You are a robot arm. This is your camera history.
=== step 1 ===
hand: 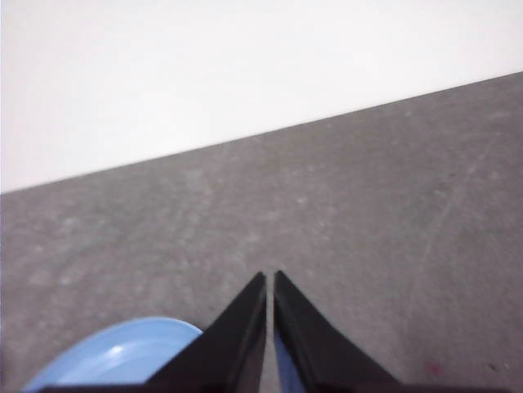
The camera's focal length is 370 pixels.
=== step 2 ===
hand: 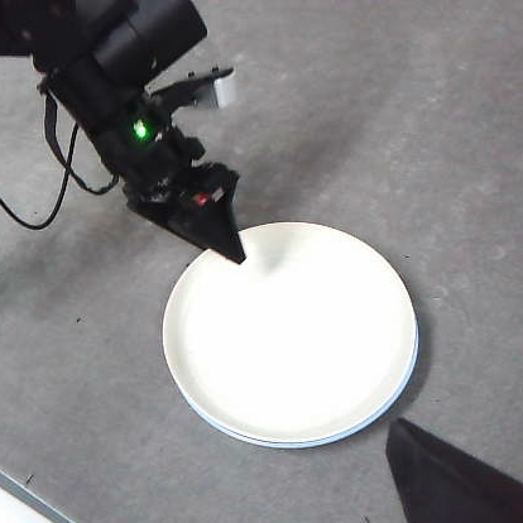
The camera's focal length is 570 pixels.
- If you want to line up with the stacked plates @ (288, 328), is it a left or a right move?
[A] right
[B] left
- A
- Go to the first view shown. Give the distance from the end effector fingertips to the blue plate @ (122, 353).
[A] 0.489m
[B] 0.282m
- B
